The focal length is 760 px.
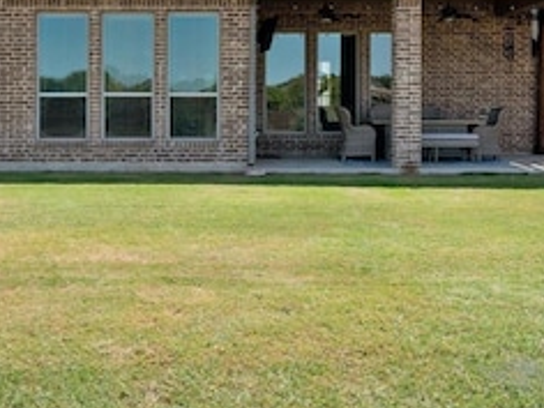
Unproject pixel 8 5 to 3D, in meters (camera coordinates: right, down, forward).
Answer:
(-4.52, -3.42, 12.79)

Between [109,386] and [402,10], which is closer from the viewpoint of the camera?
[109,386]

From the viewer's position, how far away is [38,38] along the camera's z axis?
12898mm

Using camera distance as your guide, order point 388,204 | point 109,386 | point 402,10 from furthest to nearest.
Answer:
point 402,10 > point 388,204 > point 109,386

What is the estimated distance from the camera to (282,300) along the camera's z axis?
4.97m

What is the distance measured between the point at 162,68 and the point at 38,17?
2293mm

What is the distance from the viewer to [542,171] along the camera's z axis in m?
12.6

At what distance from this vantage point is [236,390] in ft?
11.8

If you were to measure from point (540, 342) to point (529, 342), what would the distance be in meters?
0.07

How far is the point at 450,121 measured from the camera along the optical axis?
1471 centimetres

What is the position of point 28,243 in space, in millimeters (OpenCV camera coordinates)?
(-2157, 327, 6852)

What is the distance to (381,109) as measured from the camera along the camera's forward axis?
1472cm

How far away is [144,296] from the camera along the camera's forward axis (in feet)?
16.7

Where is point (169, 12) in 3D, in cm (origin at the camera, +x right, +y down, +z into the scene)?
(-177, -332, 1285)

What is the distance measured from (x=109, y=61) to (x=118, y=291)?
28.0 ft

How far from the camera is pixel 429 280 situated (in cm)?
545

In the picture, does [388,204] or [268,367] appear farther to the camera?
[388,204]

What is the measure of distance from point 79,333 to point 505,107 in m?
13.1

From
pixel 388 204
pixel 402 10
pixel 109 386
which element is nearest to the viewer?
pixel 109 386

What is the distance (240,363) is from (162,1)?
10019mm

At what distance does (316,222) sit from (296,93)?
7.49 metres

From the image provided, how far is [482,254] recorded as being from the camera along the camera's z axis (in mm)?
6279
